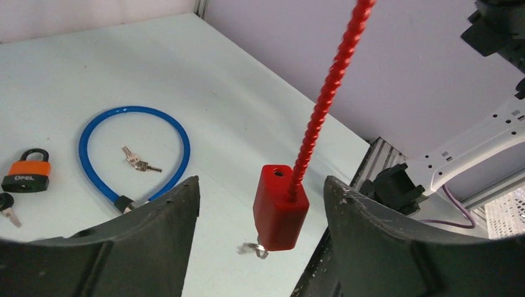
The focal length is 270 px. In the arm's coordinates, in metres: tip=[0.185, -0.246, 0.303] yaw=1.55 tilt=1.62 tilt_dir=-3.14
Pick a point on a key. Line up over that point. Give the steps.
Key: pixel (6, 198)
Going straight down, the gripper lands at: (261, 182)
Gap right in the picture ≈ -0.251 m
Gap up in the picture ≈ 0.101 m, ignoring height (the point only appears below the landing spot because of the viewpoint)
Picture right, in the arm's axes = (cos(yaw), sin(yaw)) = (cos(1.55), sin(1.55)) = (0.021, 1.000)
Picture up, in the arm's axes = (-sin(yaw), cos(yaw)) = (-1.000, 0.021)
Move = gap right × picture right + gap up × picture up = -0.251 × (0.021, 1.000) + 0.101 × (-1.000, 0.021) = (-0.106, -0.249) m
Goal = tip + move = (0.185, -0.246) + (-0.106, -0.249) = (0.079, -0.495) m
Distance to move = √((-0.106)² + (-0.249)²) = 0.271 m
Already lined up (within 0.02 m)? 0.271 ≥ 0.02, so no
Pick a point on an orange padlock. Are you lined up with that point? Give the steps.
Orange padlock: pixel (26, 179)
Going straight down, the gripper lands at: (261, 182)
Gap right in the picture ≈ -0.239 m
Gap up in the picture ≈ 0.124 m
Picture right, in the arm's axes = (cos(yaw), sin(yaw)) = (cos(1.55), sin(1.55)) = (0.021, 1.000)
Picture up, in the arm's axes = (-sin(yaw), cos(yaw)) = (-1.000, 0.021)
Move = gap right × picture right + gap up × picture up = -0.239 × (0.021, 1.000) + 0.124 × (-1.000, 0.021) = (-0.129, -0.236) m
Goal = tip + move = (0.185, -0.246) + (-0.129, -0.236) = (0.056, -0.482) m
Distance to move = √((-0.129)² + (-0.236)²) = 0.269 m
Lined up (within 0.02 m)? 0.269 ≥ 0.02, so no
